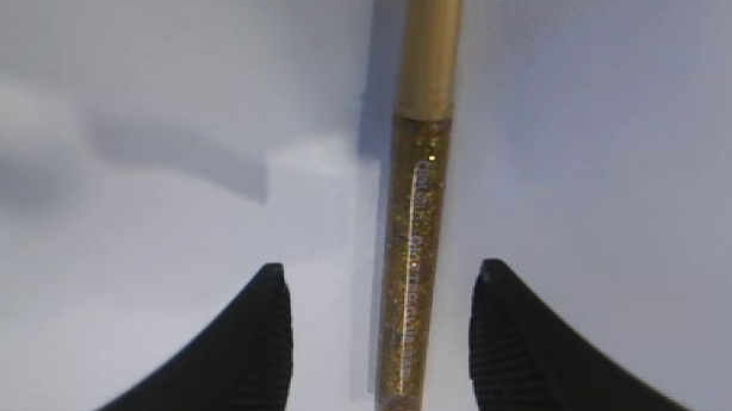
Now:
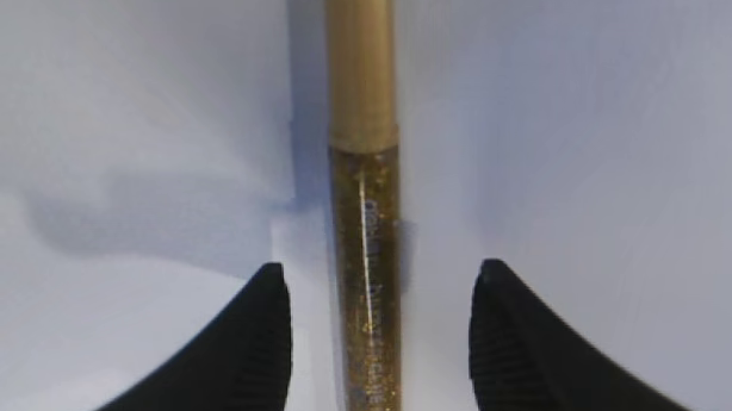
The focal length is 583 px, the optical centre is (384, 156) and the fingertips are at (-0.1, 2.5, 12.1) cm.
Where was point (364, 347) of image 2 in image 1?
[402, 290]
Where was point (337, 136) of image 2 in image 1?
[402, 105]
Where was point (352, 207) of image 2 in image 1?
[407, 166]
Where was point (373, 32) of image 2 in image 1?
[444, 23]
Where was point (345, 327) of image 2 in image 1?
[387, 271]
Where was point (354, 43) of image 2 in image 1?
[428, 30]
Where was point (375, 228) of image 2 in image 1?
[424, 186]
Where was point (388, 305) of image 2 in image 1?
[426, 256]
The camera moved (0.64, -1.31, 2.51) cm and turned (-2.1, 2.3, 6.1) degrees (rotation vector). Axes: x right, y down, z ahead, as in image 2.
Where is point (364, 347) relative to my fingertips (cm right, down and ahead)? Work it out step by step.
In image 1: (402, 290)
Lens distortion: small
With the camera's turn undone = (402, 290) rotated by (2.1, -2.3, -6.1) degrees = (391, 266)
Shift in y = 266 − 347 = -81 px
Pixels from centre = 266 − 156 = 110 px
Depth = (focal length × move down − pixels from centre × move ahead) ÷ shift = (583 × (-1.31) − 110 × 2.51) ÷ (-81) = (-763.73 − 276.1) ÷ (-81) = -1039.83 ÷ (-81) = 12.8 cm
Right of the camera = (x − centre x) × depth ÷ focal length = (364 − 384) × 12.8 ÷ 583 = -0.4 cm
Down from the camera = (y − centre y) × depth ÷ focal length = (347 − 156) × 12.8 ÷ 583 = 4.2 cm
From the fingertips = (right, down, depth) − fingertips = (-0.4, 4.2, 12.8) − (-0.1, 2.5, 12.1) = (-0.3, 1.7, 0.7) cm
Between the fingers? maybe
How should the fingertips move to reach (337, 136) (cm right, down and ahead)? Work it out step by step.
In image 1: (402, 105)
Lens distortion: small
With the camera's turn undone = (402, 105) rotated by (2.1, -2.3, -6.1) degrees = (372, 83)
Shift in y = 83 − 136 = -53 px
Pixels from centre = 83 − 156 = -73 px
Depth = (focal length × move down − pixels from centre × move ahead) ÷ shift = (583 × (-1.31) − (-73) × 2.51) ÷ (-53) = (-763.73 − (-183.23)) ÷ (-53) = -580.5 ÷ (-53) = 11.0 cm
Right of the camera = (x − centre x) × depth ÷ focal length = (337 − 384) × 11.0 ÷ 583 = -0.9 cm
Down from the camera = (y − centre y) × depth ÷ focal length = (136 − 156) × 11.0 ÷ 583 = -0.4 cm
From the fingertips = (right, down, depth) − fingertips = (-0.9, -0.4, 11.0) − (-0.1, 2.5, 12.1) = (-0.8, -2.9, -1.1) cm
Between the fingers? no
